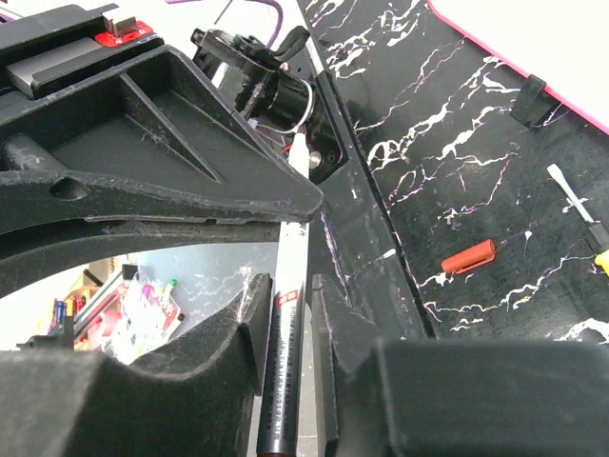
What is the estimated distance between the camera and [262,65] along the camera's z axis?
0.393 metres

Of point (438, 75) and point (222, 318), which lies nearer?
point (222, 318)

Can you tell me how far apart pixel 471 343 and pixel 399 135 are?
0.373 m

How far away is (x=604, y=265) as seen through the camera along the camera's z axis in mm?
244

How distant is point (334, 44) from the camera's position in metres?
0.473

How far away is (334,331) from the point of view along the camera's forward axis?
0.088 m

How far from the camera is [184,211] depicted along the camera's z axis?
0.134 metres

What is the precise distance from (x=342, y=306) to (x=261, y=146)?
0.073m

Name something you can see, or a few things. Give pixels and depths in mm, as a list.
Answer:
- black clip (530,100): 274 mm

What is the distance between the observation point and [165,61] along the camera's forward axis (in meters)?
0.149

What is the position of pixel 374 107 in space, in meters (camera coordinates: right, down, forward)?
(0.071, -0.122, 0.415)

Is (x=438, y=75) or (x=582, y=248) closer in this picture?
(x=582, y=248)

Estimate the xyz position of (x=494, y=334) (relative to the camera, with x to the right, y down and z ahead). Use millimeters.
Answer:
(139, 77, 296)

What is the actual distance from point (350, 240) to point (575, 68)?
0.746 feet

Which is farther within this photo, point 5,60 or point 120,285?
point 120,285

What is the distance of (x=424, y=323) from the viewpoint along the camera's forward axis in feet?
1.116

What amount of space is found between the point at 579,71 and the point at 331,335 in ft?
0.975

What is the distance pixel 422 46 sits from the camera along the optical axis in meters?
0.384
